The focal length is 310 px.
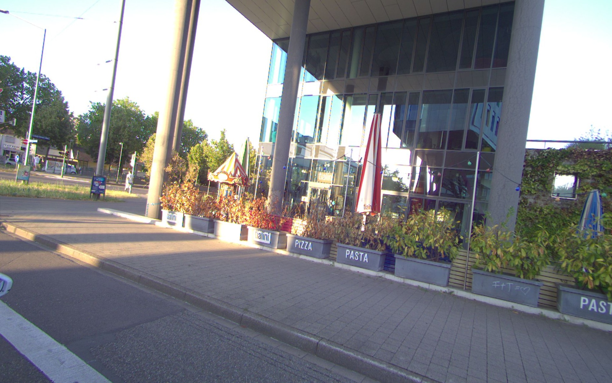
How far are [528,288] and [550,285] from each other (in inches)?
24.9

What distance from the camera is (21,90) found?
172 ft

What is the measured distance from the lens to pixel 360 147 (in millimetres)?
16059

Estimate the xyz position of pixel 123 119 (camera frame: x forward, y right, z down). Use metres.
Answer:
(58.42, -34.11, -14.40)

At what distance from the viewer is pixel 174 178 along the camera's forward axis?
1190 cm

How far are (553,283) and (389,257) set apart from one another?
2895mm

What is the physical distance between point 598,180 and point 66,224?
21755 millimetres

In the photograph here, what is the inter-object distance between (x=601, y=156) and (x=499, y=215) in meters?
12.8

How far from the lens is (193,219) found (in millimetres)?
9178

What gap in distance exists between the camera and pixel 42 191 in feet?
53.6

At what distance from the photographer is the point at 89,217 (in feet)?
33.2

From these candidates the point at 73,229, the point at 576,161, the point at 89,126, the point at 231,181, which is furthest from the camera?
the point at 89,126

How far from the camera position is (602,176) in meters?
15.3

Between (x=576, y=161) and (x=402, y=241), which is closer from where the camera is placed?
(x=402, y=241)

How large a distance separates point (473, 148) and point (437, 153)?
1.45 meters

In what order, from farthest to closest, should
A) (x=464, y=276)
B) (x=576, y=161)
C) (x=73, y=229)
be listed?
(x=576, y=161), (x=73, y=229), (x=464, y=276)

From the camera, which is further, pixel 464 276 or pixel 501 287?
pixel 464 276

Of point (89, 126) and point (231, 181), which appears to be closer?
point (231, 181)

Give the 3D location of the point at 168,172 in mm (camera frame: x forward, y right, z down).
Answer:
(11677, -5153, -973)

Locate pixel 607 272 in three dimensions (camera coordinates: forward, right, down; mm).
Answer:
(4617, 4403, 1023)

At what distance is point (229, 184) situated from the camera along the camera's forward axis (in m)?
11.8

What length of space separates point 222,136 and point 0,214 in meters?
23.7

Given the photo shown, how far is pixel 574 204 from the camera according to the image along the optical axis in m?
15.7
